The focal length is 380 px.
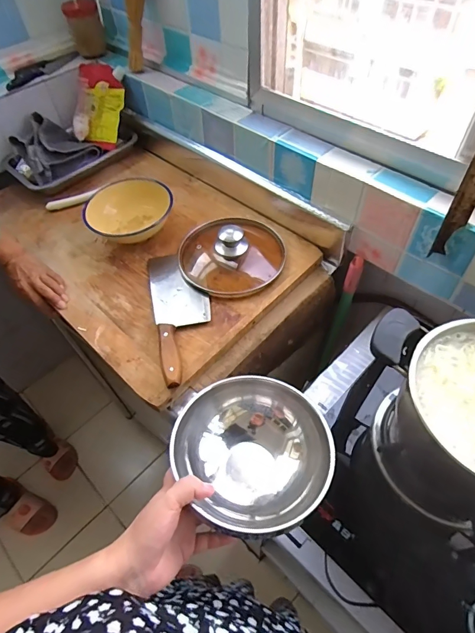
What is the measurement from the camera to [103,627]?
0.820 feet

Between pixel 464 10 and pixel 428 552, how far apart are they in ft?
2.32

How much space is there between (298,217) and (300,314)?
199 mm

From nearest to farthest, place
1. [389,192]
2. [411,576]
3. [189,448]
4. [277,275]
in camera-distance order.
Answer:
[189,448] < [411,576] < [389,192] < [277,275]

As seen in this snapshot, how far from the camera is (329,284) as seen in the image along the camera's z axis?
753 millimetres

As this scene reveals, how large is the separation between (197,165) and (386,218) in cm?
49.4

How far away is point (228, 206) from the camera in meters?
0.86

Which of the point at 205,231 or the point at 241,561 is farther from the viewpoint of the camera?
the point at 241,561

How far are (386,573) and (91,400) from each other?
3.889 feet

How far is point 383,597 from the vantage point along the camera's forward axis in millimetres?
468

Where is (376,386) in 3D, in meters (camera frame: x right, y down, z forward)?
(0.215, 0.108, 0.588)

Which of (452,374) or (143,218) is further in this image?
(143,218)

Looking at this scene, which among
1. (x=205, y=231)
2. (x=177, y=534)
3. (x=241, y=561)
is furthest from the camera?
(x=241, y=561)

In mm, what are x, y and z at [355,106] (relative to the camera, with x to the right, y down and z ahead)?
(197, -350, 633)

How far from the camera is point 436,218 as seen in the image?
577 millimetres

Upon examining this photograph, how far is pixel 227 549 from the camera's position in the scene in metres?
1.12

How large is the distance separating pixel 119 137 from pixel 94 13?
1.062ft

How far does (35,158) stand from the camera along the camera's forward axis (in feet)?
2.78

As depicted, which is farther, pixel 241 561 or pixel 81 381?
pixel 81 381

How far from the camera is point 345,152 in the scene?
0.67 m

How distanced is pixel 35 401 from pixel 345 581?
4.245 feet

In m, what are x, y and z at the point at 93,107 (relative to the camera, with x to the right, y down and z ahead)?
(-0.353, -0.514, 0.932)

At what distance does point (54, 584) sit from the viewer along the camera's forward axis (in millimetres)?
330
